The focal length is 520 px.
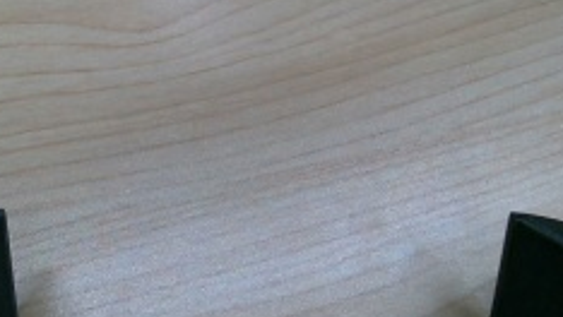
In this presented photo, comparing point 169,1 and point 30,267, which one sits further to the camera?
point 169,1

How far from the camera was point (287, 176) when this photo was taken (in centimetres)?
11.4

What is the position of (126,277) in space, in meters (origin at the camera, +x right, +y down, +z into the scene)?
(-0.030, 0.023, 0.097)

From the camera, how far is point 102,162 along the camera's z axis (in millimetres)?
110

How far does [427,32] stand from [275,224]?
0.068 m

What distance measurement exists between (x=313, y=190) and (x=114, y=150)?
44 millimetres

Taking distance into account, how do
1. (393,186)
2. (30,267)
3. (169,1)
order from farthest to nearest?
1. (169,1)
2. (393,186)
3. (30,267)

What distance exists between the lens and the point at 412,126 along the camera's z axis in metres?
0.125

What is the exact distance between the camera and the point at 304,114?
0.123m

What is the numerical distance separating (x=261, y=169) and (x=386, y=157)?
28 mm

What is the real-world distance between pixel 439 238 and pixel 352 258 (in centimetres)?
1.9

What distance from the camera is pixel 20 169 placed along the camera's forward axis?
0.106 metres

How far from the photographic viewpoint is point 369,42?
5.41 inches

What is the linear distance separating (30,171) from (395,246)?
3.08 inches

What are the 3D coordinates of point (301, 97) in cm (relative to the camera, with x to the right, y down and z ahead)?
(0.4, -1.4, 12.6)

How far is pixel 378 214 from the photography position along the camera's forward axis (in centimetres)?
11.1

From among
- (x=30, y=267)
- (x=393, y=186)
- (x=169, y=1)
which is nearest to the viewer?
(x=30, y=267)

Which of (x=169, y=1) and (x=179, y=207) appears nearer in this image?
(x=179, y=207)

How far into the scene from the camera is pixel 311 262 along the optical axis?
104 millimetres

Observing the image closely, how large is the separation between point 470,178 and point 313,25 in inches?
2.12

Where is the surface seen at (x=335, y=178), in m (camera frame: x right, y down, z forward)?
(0.011, 0.005, 0.115)

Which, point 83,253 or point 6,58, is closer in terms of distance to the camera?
point 83,253

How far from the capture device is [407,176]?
11.7cm
